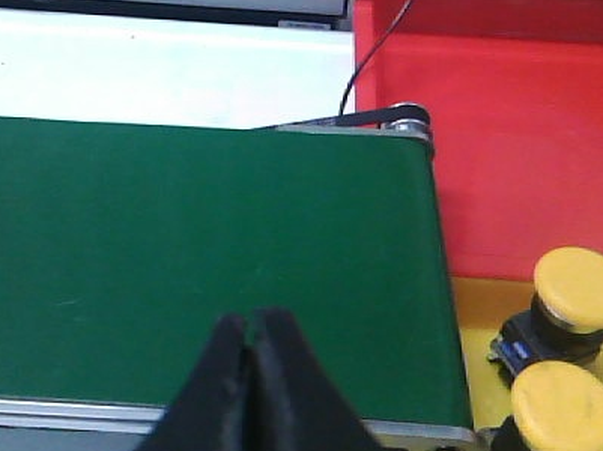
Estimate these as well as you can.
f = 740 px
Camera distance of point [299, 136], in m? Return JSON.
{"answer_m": 0.366}
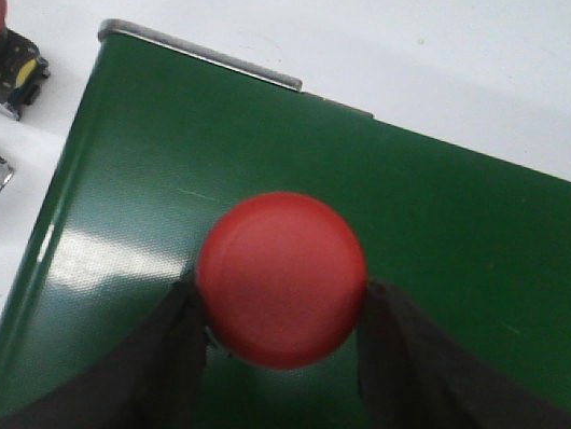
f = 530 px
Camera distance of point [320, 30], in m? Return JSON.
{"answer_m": 0.295}
